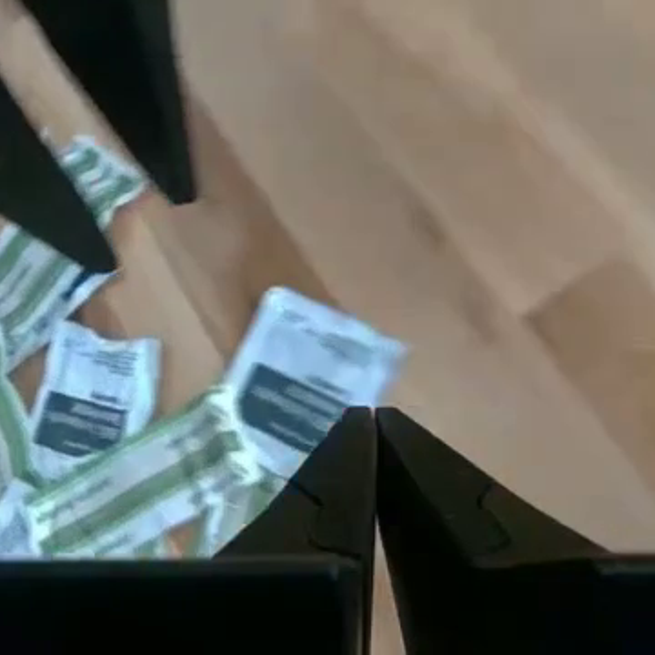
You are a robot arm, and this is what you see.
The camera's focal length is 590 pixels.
The green-striped packet at 170,473 less wide than 70 mm?
Options: Yes | No
Yes
Can you estimate how long the green-striped packet at 170,473 is?
Options: 81 mm | 159 mm | 41 mm
81 mm
